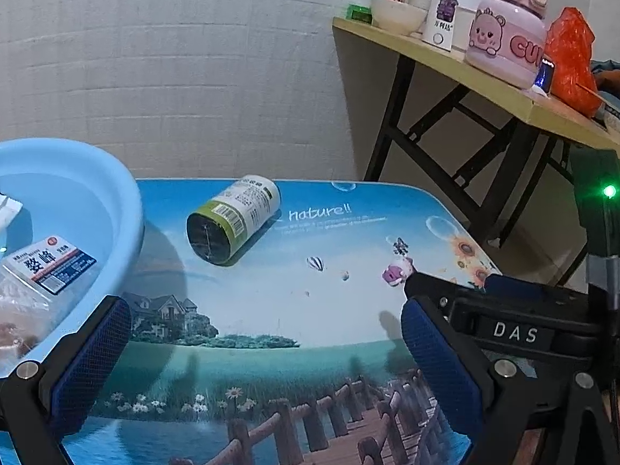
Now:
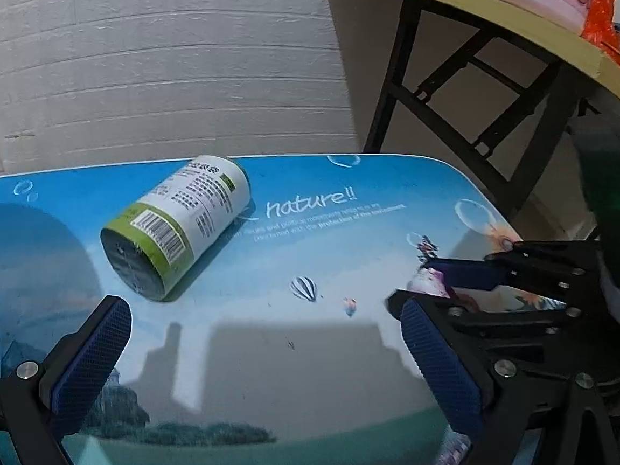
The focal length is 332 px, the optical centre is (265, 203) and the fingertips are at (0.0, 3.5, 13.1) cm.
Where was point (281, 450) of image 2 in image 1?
[303, 352]
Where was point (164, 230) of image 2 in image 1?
[232, 216]
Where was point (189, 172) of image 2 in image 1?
[243, 184]
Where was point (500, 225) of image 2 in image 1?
[462, 236]
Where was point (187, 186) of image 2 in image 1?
[243, 192]
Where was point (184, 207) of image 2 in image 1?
[243, 204]
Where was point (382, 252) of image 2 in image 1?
[367, 246]
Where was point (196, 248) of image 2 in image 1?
[249, 232]
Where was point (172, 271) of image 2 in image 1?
[235, 244]
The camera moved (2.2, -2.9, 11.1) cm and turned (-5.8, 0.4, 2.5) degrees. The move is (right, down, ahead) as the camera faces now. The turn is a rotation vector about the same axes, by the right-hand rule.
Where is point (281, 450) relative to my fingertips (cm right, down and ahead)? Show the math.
Match in image 1: (303, 352)
Lens distortion: too large to triangulate
Depth by eye ~ 12.1 cm
Right of the camera ~ 0.7 cm
Down from the camera ~ 11.3 cm
From the fingertips = (right, down, depth) - fingertips = (0.7, 11.3, 12.1) - (0.0, 3.5, 13.1) = (0.7, 7.8, -1.0) cm
Between the fingers? no
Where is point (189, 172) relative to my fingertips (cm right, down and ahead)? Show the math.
Match in image 1: (243, 184)
Lens distortion: small
Without the rotation = (243, 184) rotated by (5.8, -0.4, -2.5) degrees = (239, 151)
Disparity in x = 239 - 189 = 50 px
Pixels from centre = 239 - 265 = -26 px
Depth = (focal length * move right - pixels from centre * move ahead) / disparity = (332 * 2.2 - (-26) * 11.1) / 50 = (730.4 - (-288.6)) / 50 = 1019 / 50 = 20.4 cm
Right of the camera ~ -4.8 cm
Down from the camera ~ -2.0 cm
From the fingertips = (right, down, depth) - fingertips = (-4.8, -2.0, 20.4) - (0.0, 3.5, 13.1) = (-4.8, -5.5, 7.3) cm
Between the fingers? no
